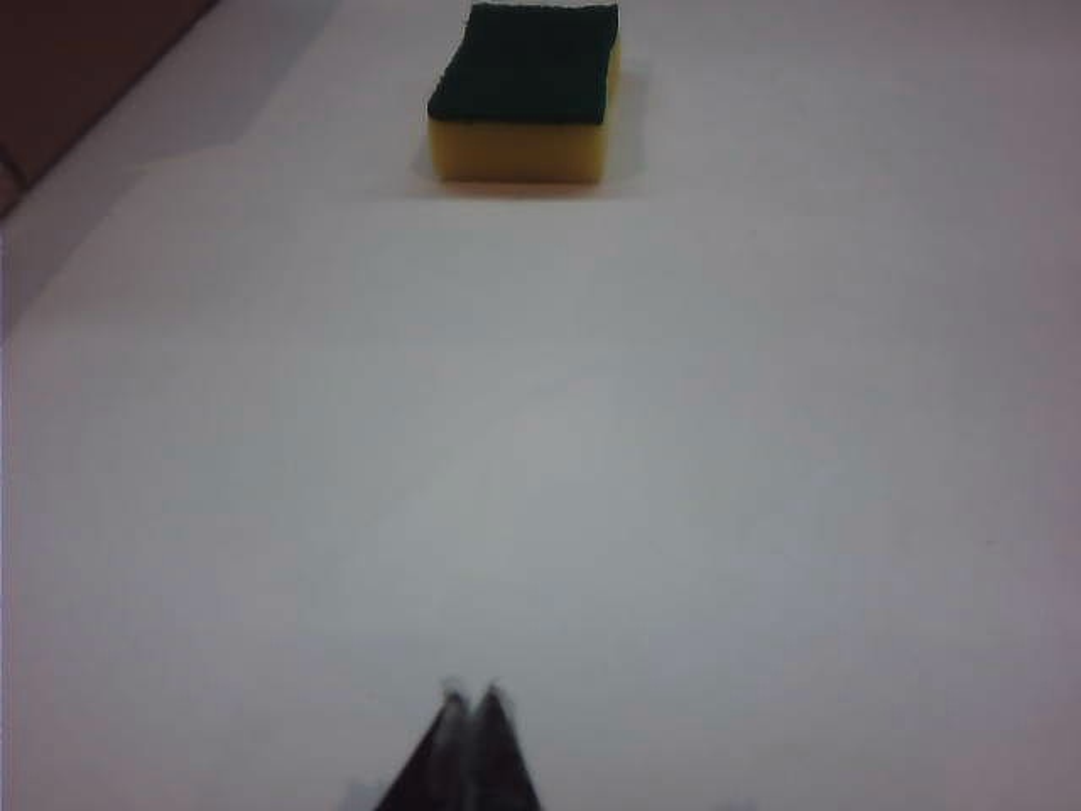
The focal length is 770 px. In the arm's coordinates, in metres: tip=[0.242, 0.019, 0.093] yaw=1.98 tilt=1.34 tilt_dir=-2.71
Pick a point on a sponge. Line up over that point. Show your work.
Sponge: at (519, 100)
Going straight down, the gripper lands: below the picture
Offset right in the picture ~ -0.013 m
Offset up in the picture ~ 0.259 m
Picture right, in the arm's axes = (cos(yaw), sin(yaw)) = (cos(1.98), sin(1.98)) = (-0.398, 0.917)
Picture up, in the arm's axes = (-sin(yaw), cos(yaw)) = (-0.917, -0.398)
Move = offset right * picture right + offset up * picture up = -0.013 * (-0.398, 0.917) + 0.259 * (-0.917, -0.398) = (-0.232, -0.115) m
Goal = tip + move = (0.242, 0.019) + (-0.232, -0.115) = (0.010, -0.096) m
Distance to move = sqrt((-0.232)**2 + (-0.115)**2) = 0.259 m
Lined up before the move (within 0.02 m)? 0.259 >= 0.02, so no
